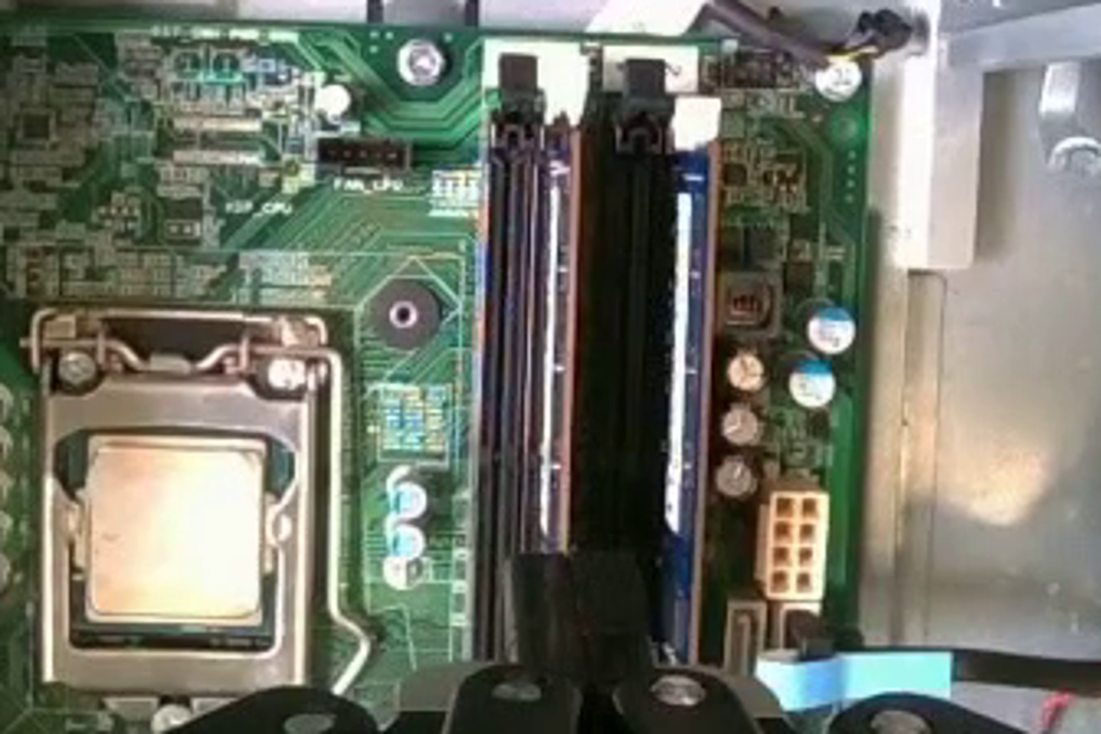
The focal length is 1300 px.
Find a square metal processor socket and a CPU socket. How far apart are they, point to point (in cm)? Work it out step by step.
Square metal processor socket: pixel (178, 502), depth ≈ 22.0 cm
CPU socket: pixel (191, 421), depth ≈ 22.0 cm
Offset in the image plane ≈ 1.4 cm
Depth offset = 22.0 − 22.0 = 0.0 cm
Straight-line distance = √(offset in the image plane² + depth offset²) = √(1.4² + 0.0²) = 1.4 cm
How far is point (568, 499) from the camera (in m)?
0.22
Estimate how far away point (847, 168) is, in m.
0.23
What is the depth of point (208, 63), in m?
0.22
